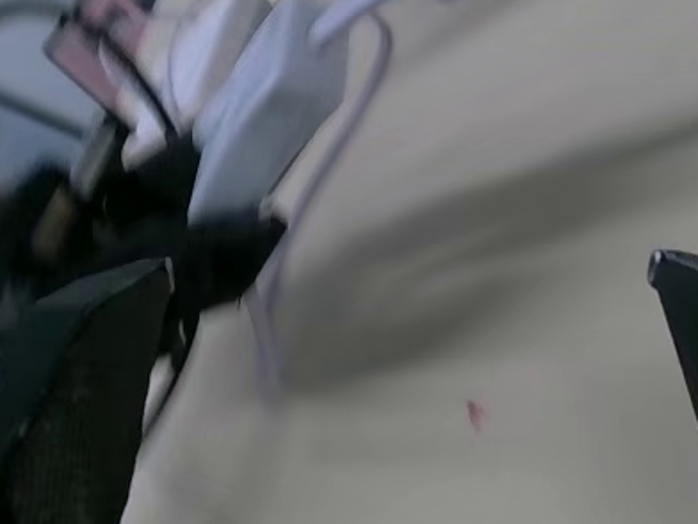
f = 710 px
Measured from the camera, is the spot at pixel (488, 220) farther than the switch at (266, 107)?
Yep
What's the z-distance of the spot at pixel (469, 175) from the camera? Reply in plain English.
In this image, the depth of the spot at pixel (469, 175) is roughly 22.8cm.
I'd like to know which is nearer the camera: the spot at pixel (697, 170) or the spot at pixel (31, 385). Reply in plain English.
For the spot at pixel (697, 170) versus the spot at pixel (31, 385), closer to the camera is the spot at pixel (31, 385).
How far back from the lens is the spot at pixel (367, 245)? Reply in plain English.
The camera sees the spot at pixel (367, 245) at a depth of 25.6cm.
